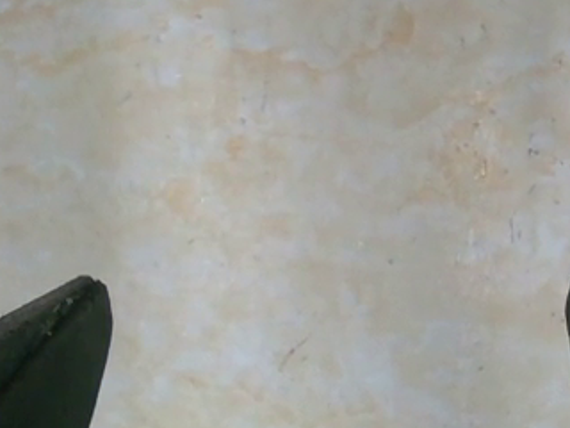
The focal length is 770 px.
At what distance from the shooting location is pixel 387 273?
40.6cm

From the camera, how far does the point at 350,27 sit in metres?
0.385

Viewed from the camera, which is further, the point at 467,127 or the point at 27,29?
the point at 27,29

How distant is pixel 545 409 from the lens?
387 mm

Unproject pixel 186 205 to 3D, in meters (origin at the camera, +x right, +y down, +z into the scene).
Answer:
(-0.055, -0.005, 0.447)

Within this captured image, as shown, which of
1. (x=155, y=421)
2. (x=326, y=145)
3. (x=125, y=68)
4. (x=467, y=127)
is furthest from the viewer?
(x=155, y=421)

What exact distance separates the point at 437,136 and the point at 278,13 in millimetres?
105

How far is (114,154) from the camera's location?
18.09 inches

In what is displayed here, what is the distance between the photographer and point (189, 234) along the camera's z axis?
0.450m

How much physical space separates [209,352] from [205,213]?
0.084 meters

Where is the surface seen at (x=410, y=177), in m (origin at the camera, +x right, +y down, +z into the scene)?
(0.065, -0.019, 0.390)

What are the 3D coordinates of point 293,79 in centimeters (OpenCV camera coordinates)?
(0.5, -7.1, 40.4)

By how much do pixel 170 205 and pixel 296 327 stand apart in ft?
0.330

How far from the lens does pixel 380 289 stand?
410mm

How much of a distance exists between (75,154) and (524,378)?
286 mm

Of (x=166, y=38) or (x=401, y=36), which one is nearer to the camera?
(x=401, y=36)

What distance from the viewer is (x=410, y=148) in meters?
0.386

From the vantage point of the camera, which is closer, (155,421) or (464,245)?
(464,245)

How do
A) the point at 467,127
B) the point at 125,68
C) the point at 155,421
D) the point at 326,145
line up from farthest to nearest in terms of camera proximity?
the point at 155,421 > the point at 125,68 > the point at 326,145 > the point at 467,127

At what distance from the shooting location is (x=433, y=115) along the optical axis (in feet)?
1.238

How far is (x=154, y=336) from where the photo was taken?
477mm

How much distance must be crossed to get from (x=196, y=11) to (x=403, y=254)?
0.171 meters

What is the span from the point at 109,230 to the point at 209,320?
8.1cm
